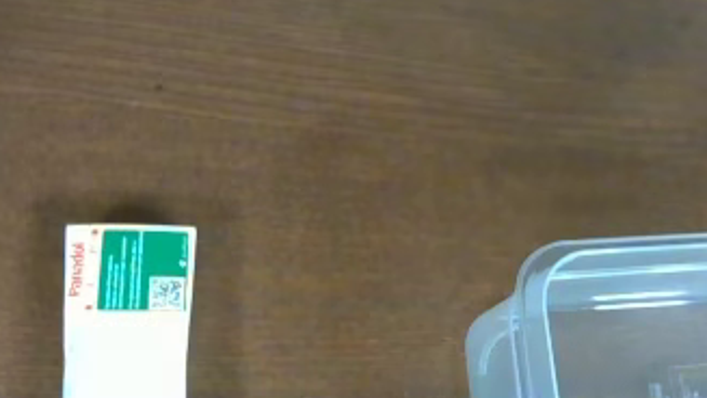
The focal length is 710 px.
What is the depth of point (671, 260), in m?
0.268
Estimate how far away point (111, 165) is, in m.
0.320
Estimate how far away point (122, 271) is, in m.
0.277
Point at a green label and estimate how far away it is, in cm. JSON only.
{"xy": [141, 254], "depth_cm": 28.1}
